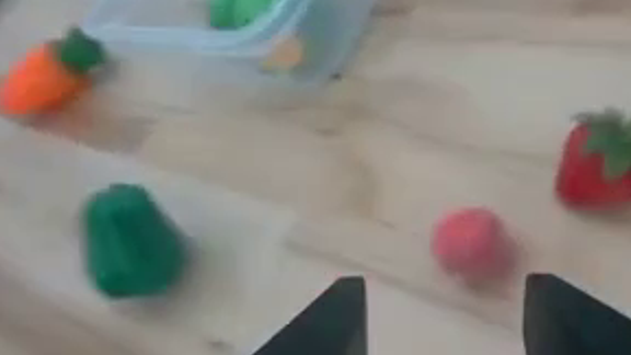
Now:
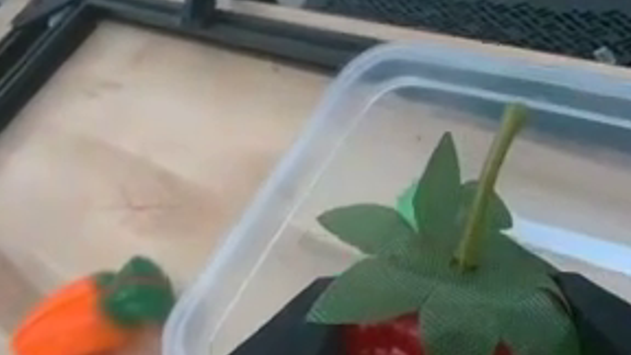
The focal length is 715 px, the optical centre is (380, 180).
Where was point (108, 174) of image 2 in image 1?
[64, 8]
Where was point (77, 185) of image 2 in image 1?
[43, 21]
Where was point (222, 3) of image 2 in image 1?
out of view
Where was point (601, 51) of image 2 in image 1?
out of view
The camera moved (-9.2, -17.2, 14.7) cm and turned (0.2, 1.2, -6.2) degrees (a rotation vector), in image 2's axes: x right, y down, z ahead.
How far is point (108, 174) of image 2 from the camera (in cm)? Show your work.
In image 1: (64, 8)
Lens distortion: small
Corrected for the turn = (64, 8) rotated by (-0.2, -1.2, 6.2) degrees = (67, -25)
Shift in y = -25 - 174 = -199 px
Pixels from centre = -25 - 180 = -205 px
Depth = (focal length × move down - pixels from centre × move ahead) / shift = (715 × (-17.2) - (-205) × 14.7) / (-199) = (-12298 - (-3013.5)) / (-199) = -9284.5 / (-199) = 46.7 cm
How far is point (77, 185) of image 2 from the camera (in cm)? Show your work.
In image 1: (43, 21)
Lens distortion: small
Corrected for the turn = (43, 21) rotated by (-0.2, -1.2, 6.2) degrees = (44, -15)
Shift in y = -15 - 185 = -200 px
Pixels from centre = -15 - 180 = -195 px
Depth = (focal length × move down - pixels from centre × move ahead) / shift = (715 × (-17.2) - (-195) × 14.7) / (-200) = (-12298 - (-2866.5)) / (-200) = -9431.5 / (-200) = 47.2 cm
